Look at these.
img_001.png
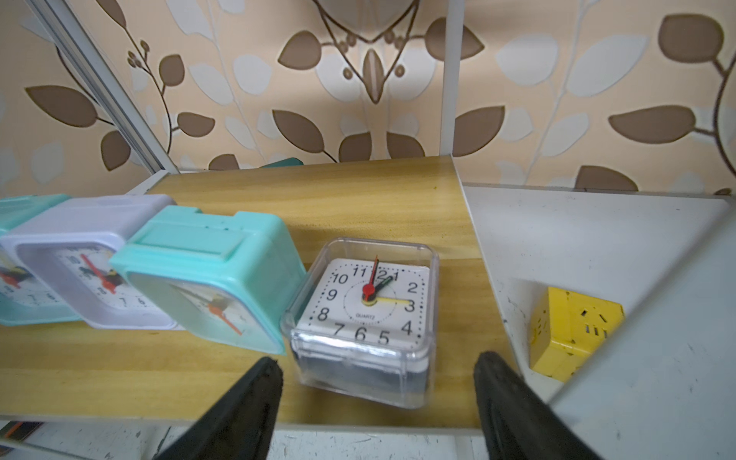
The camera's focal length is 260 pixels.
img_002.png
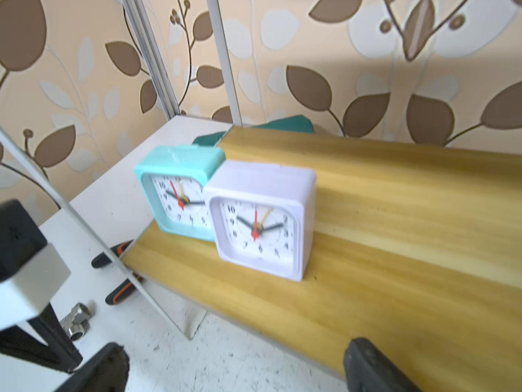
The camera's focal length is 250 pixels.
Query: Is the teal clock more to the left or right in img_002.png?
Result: Left.
